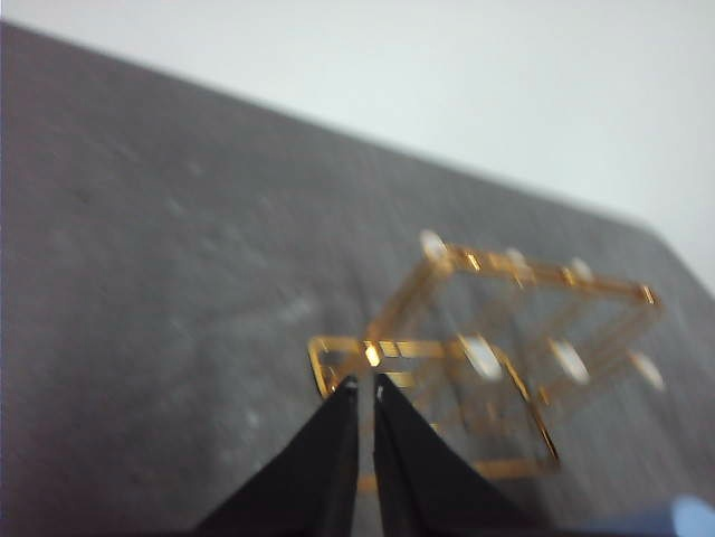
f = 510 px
**Question:** Measure how far the surface at (x=162, y=329) and the surface at (x=423, y=106) are from each other. Measure in centimetres. No need to be exact. Write numbers in words.
**Answer:** Fifty-two centimetres.

**Question:** Tell me if the surface at (x=320, y=144) is beyond 49 centimetres from the camera.
**Answer:** Yes.

**Question:** Where along the depth axis is the surface at (x=423, y=106), counting from the camera, in centimetres? No need to be exact. Write numbers in words.
**Answer:** Seventy-five centimetres.

**Question:** Where along the depth axis is the surface at (x=667, y=421), counting from the camera, in centimetres? No need to be exact. Write numbers in words.
**Answer:** Sixty-one centimetres.

